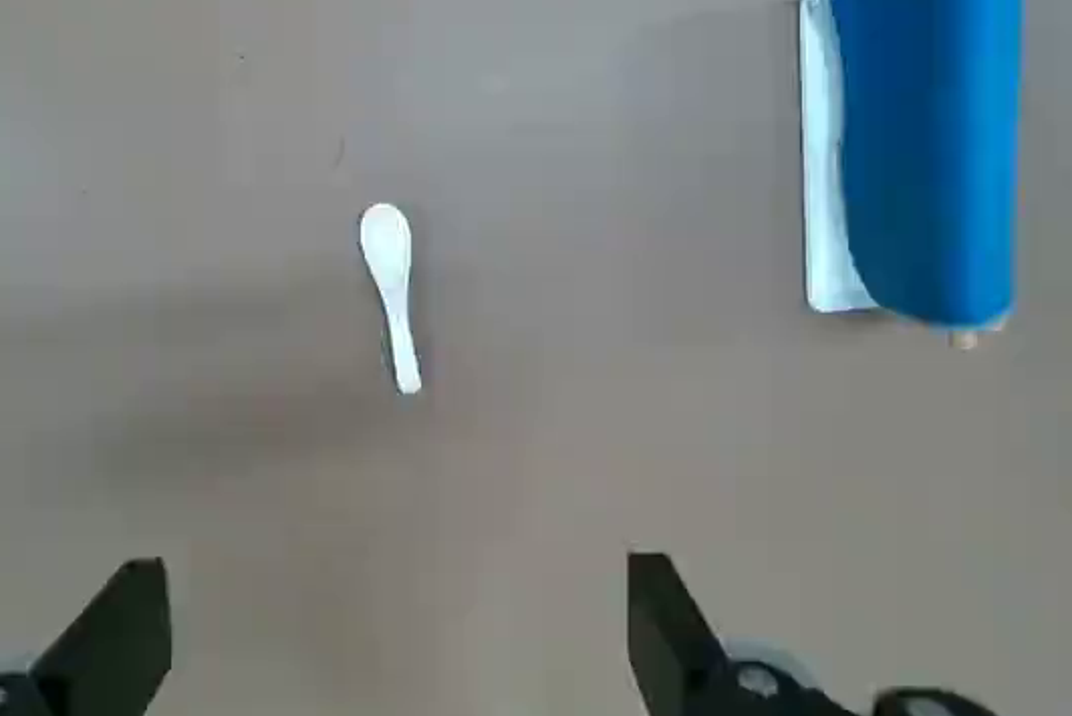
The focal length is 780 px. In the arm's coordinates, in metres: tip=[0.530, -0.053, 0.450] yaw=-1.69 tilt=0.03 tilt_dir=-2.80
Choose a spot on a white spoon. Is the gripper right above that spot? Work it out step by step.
White spoon: pixel (385, 230)
Where the gripper would land: (429, 272)
Error right in the image ≈ -0.031 m
Error up in the image ≈ 0.034 m
Image right, in the arm's axes = (cos(yaw), sin(yaw)) = (cos(-1.69), sin(-1.69)) = (-0.119, -0.993)
Image up, in the arm's axes = (-sin(yaw), cos(yaw)) = (0.993, -0.119)
Move = error right * image right + error up * image up = -0.031 * (-0.119, -0.993) + 0.034 * (0.993, -0.119) = (0.037, 0.027) m
Goal = tip + move = (0.530, -0.053) + (0.037, 0.027) = (0.567, -0.026) m
Distance to move = sqrt(0.037^2 + 0.027^2) = 0.046 m
Lined up (within 0.02 m)? 0.046 >= 0.02, so no
